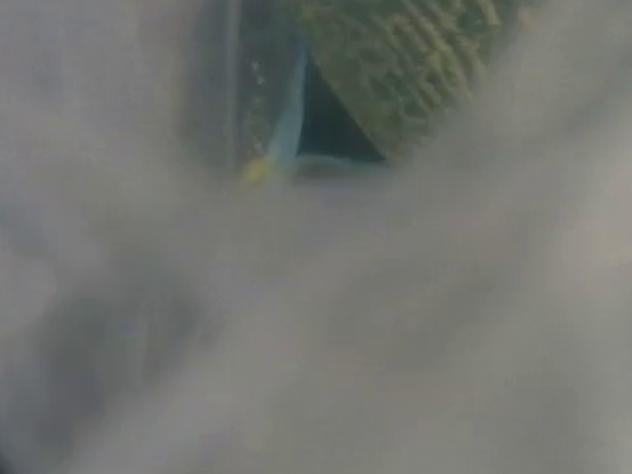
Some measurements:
The surface at (207, 79) vs the surface at (539, 143): is the first one farther from the camera?
no
Quick one: depth of the surface at (229, 55)? Answer in a sentence.
The camera is 6.6 inches from the surface at (229, 55).
The surface at (57, 57) is how far from the camera? Tell me briefly.
6.3 inches.
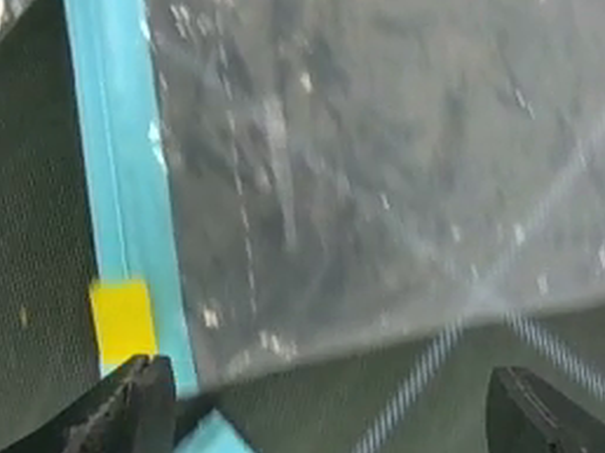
The surface at (533, 421) vs the surface at (301, 278): is the first one farther from the camera?
no
Quick one: depth of the surface at (80, 329)? Answer in a sentence.
The camera is 6.5 inches from the surface at (80, 329).
The surface at (252, 144) is how far from the camera? Tell me briefly.
6.7 inches.
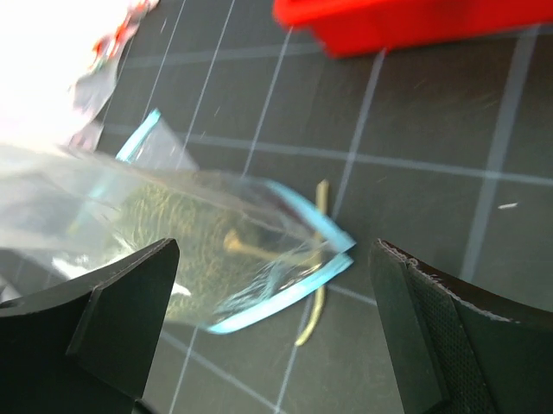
The surface at (31, 354) vs the surface at (495, 138): is the first one farther from the camera?
no
Quick one: depth of the surface at (287, 265)? Answer in a sentence.
The camera is 10.3 inches from the surface at (287, 265).
The surface at (503, 319) is how far from the camera? Tell me briefly.
2.6 inches.
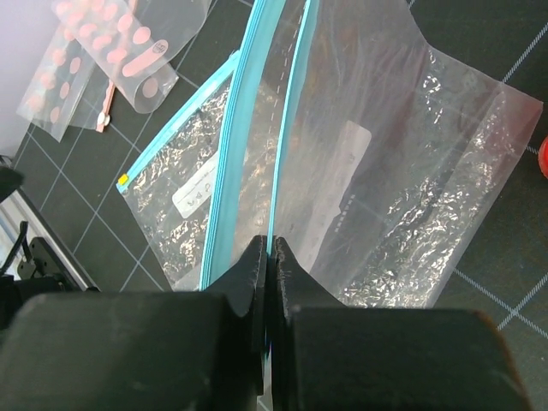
The surface at (205, 227) vs the surface at (102, 203): is the first one farther from the camera?
no
Quick one: depth of the surface at (350, 296)? Answer in a sentence.
The camera is 11.7 inches from the surface at (350, 296).
The surface at (282, 289) is how far from the camera? Tell me briefly.
3.4 inches.
